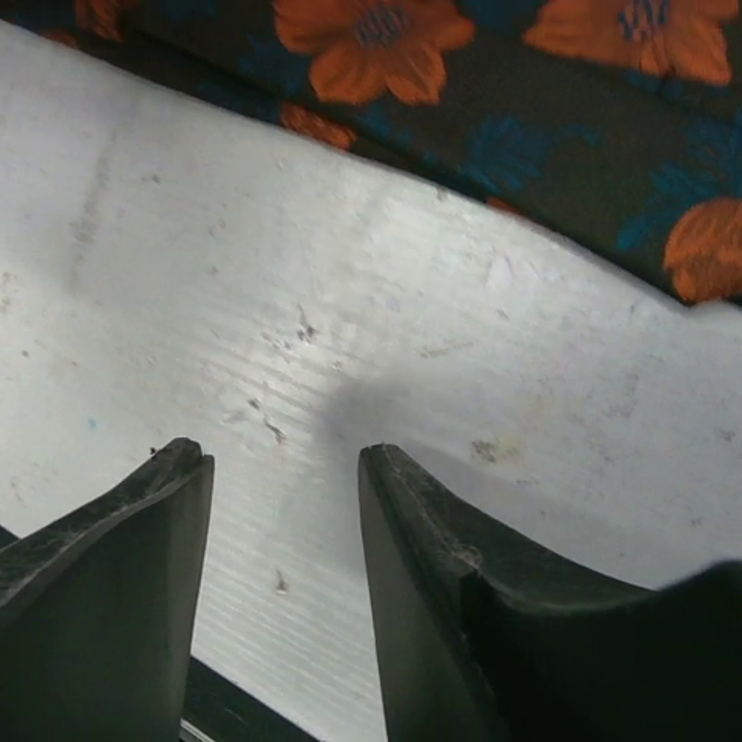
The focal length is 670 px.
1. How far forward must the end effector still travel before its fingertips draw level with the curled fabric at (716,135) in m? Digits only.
0.041
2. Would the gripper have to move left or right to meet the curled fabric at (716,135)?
right
